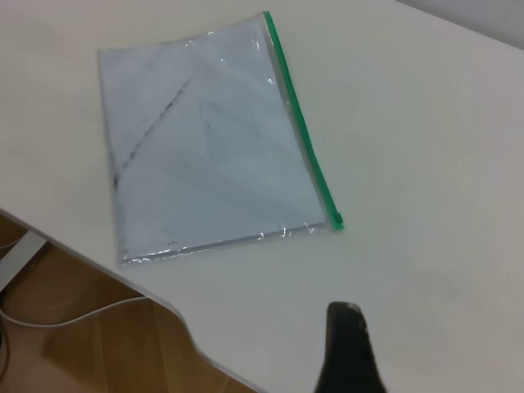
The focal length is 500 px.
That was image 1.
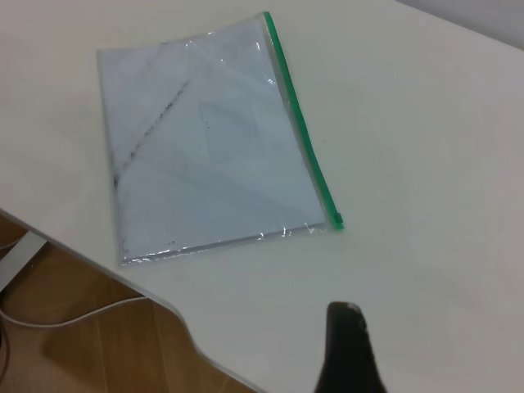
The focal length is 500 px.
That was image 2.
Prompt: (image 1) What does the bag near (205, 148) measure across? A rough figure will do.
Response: That'd be about 0.24 metres.

